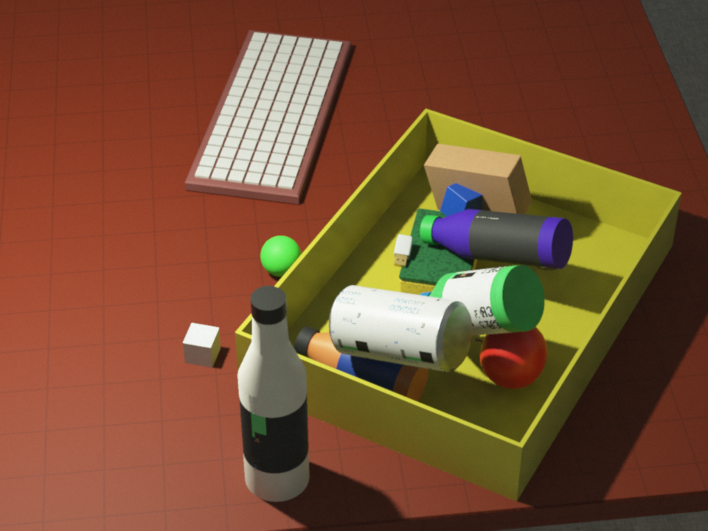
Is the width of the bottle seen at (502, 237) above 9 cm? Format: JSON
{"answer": false}

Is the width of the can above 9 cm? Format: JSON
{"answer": false}

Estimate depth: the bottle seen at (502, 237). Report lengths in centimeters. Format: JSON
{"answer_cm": 164}

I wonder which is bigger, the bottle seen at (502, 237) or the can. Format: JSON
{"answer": "bottle"}

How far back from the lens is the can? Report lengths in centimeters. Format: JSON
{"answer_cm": 150}

